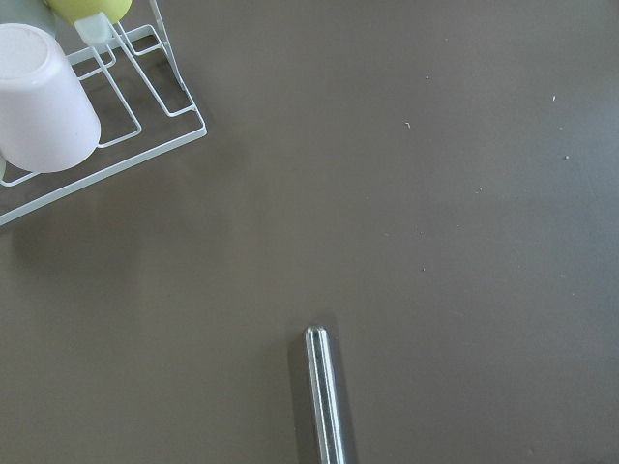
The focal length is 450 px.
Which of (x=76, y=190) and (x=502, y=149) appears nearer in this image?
(x=76, y=190)

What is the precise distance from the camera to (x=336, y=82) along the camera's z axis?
486mm

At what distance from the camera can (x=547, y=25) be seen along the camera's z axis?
534 millimetres

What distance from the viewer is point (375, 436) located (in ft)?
1.31

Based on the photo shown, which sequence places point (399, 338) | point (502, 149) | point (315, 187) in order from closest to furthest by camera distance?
point (399, 338)
point (315, 187)
point (502, 149)

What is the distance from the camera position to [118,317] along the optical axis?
0.40 metres

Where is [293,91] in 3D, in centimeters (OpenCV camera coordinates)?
(-1.7, -15.3, 47.9)

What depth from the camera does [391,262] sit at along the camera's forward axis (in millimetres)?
442

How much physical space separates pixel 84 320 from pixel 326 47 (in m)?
0.37

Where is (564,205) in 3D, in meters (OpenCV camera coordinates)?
(0.269, -0.031, 0.475)

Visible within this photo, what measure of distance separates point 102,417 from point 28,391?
2.61 inches

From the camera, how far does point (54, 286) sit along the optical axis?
15.98 inches

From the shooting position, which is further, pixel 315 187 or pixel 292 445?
pixel 315 187

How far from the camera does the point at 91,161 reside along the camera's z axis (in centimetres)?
43.7

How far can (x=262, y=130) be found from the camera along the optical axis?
0.46m

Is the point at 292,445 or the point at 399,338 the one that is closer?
the point at 292,445

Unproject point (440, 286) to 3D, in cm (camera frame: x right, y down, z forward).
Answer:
(12.8, 5.1, 44.0)

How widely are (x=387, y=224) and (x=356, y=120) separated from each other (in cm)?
11.8

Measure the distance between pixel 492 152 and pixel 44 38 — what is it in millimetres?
418

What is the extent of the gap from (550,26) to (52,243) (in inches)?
23.46

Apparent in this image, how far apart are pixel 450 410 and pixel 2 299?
415mm

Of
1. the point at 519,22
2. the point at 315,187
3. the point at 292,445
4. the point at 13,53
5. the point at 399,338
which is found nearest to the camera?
the point at 13,53

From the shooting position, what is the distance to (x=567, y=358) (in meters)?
0.43
